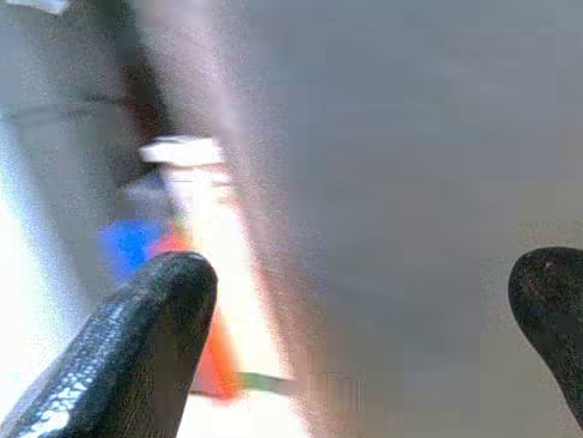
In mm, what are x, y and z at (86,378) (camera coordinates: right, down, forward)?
(-25, 20, 62)

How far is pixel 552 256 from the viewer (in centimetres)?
8.6

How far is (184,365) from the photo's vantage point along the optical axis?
8.6 centimetres

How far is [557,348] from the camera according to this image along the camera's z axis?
84mm

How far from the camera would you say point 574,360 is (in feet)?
0.258

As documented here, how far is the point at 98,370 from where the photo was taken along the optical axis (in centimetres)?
6.3

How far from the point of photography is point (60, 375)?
6.2cm

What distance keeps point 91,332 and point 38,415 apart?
0.013 metres

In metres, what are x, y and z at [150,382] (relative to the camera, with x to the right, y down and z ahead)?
(-0.020, 0.024, 0.071)

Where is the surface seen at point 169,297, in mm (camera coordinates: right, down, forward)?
(-20, 13, 80)

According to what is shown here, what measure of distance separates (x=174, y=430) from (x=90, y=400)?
2.5 centimetres

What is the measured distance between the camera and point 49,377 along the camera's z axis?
63 millimetres

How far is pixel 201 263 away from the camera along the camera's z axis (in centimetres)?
9.8

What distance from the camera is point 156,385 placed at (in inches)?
2.86
